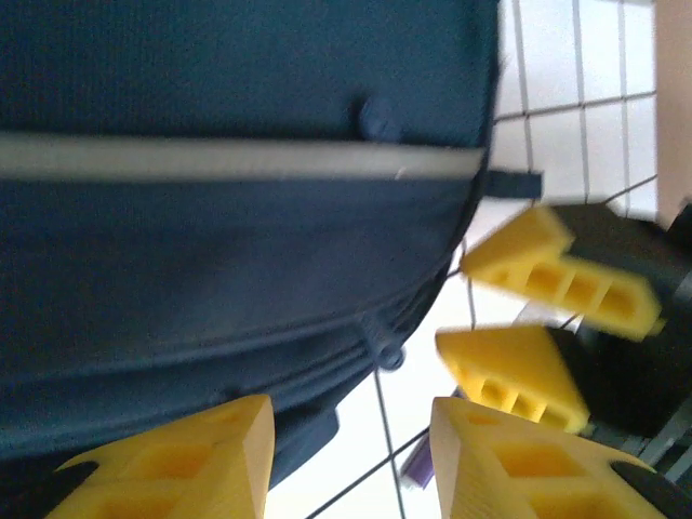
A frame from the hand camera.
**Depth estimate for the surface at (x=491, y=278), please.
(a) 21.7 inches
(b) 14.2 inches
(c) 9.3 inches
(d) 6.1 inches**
d

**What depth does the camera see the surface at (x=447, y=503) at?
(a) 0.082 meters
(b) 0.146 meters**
a

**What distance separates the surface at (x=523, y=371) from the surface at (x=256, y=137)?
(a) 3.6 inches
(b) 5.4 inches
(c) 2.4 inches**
b

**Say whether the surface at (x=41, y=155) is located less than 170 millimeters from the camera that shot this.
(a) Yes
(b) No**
a

